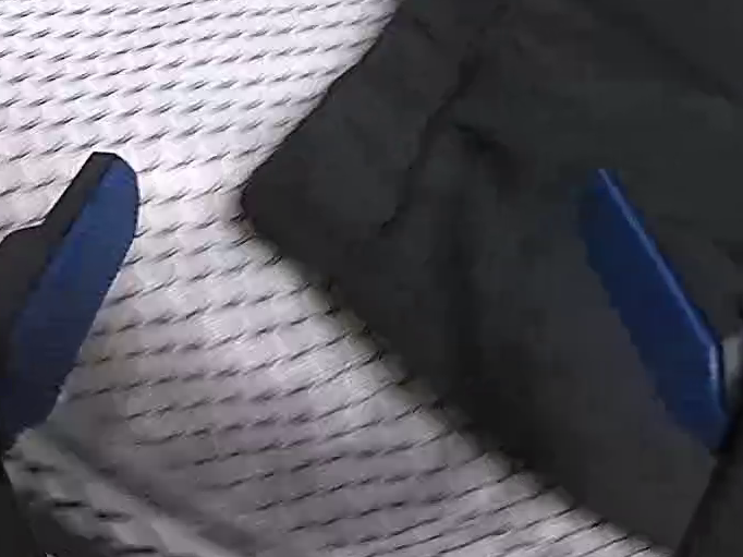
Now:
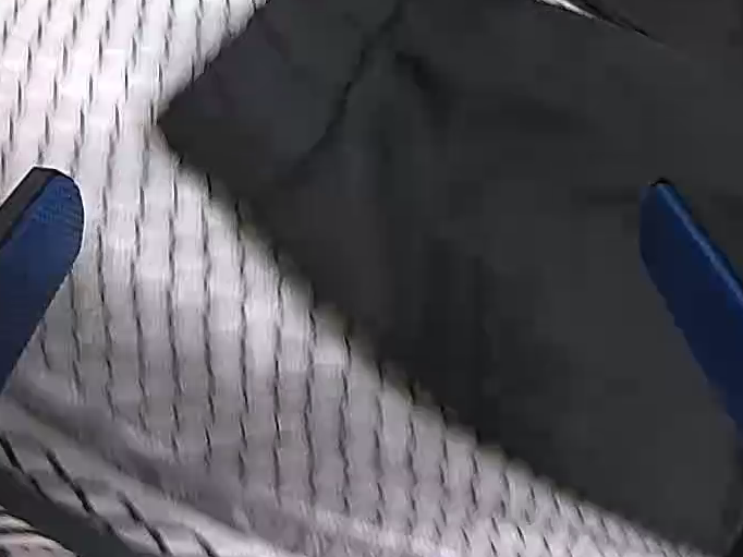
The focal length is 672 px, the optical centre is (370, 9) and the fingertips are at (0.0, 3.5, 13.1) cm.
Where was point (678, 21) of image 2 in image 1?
[740, 65]
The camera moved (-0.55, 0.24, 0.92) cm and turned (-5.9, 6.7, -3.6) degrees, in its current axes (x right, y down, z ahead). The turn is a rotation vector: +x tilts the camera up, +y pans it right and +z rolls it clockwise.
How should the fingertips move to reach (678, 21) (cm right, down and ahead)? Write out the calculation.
Match in image 1: (740, 65)
Lens distortion: too large to triangulate
Depth by eye ~ 31.5 cm
Right of the camera ~ 15.6 cm
Down from the camera ~ 0.6 cm
Offset = (right, down, depth) - fingertips = (15.6, 0.6, 31.5) - (0.0, 3.5, 13.1) = (15.6, -2.9, 18.4) cm
If I closed now, would that point be between the fingertips? no
